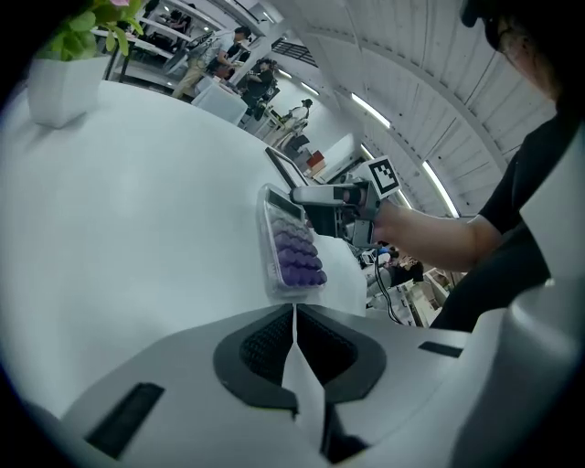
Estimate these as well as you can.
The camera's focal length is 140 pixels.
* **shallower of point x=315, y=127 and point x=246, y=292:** point x=246, y=292
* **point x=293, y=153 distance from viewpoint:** 451.4 centimeters
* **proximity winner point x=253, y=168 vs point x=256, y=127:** point x=253, y=168
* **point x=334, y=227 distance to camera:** 26.5 centimeters
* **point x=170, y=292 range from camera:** 7.2 centimeters
